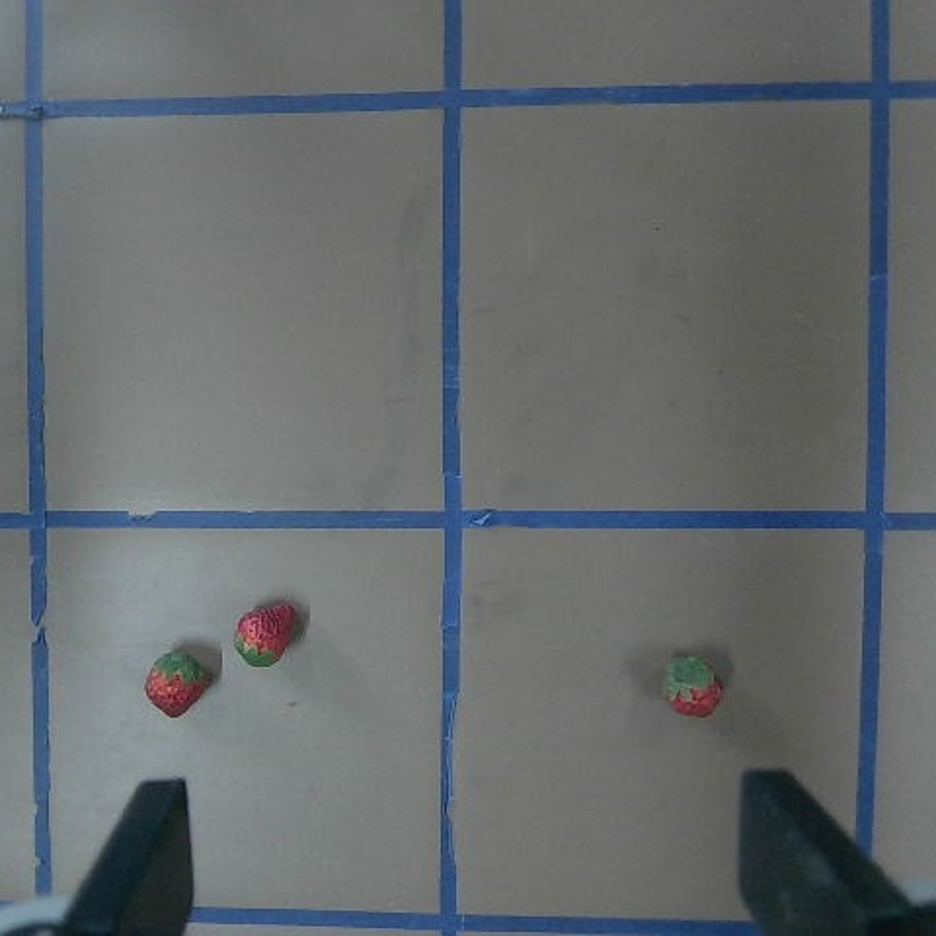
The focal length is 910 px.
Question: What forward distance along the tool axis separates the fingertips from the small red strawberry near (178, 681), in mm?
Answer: 336 mm

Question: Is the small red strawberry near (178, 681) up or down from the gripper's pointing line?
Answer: down

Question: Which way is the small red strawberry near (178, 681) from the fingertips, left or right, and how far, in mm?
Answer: 135 mm to the left

